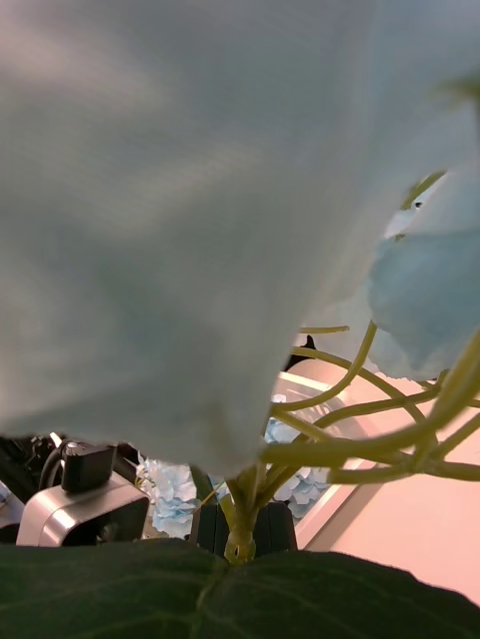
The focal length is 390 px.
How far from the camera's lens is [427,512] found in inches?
18.28

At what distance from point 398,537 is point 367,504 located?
65mm

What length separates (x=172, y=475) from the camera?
2.063ft

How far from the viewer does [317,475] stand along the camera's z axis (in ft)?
1.852

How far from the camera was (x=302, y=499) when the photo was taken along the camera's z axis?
539 mm

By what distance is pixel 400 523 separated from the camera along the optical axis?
473mm

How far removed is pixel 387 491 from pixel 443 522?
0.086m

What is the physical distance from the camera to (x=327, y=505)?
0.514 metres

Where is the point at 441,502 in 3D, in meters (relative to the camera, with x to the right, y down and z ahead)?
(0.247, 0.218, 0.465)

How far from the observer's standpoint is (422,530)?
0.450 metres

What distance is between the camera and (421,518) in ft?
1.518

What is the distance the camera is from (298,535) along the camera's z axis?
0.496 meters

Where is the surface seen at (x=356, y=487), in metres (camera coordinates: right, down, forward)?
(0.173, 0.237, 0.555)

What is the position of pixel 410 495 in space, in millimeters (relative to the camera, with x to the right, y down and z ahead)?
(224, 223, 496)
